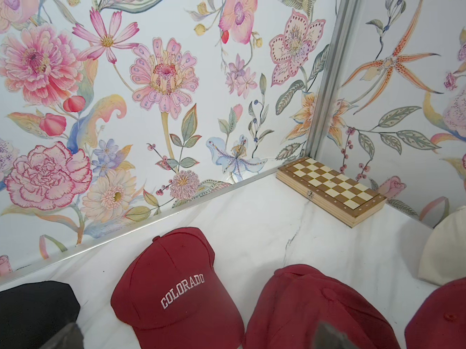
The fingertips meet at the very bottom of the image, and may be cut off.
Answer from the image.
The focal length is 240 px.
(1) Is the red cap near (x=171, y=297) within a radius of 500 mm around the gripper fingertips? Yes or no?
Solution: Yes.
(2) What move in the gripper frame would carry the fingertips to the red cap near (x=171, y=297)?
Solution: Left 4 cm; down 19 cm; forward 20 cm.
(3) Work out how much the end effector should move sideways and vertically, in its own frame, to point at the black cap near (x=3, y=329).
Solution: Left 27 cm; down 20 cm.
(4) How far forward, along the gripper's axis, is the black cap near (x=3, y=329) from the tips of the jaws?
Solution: Approximately 15 cm.
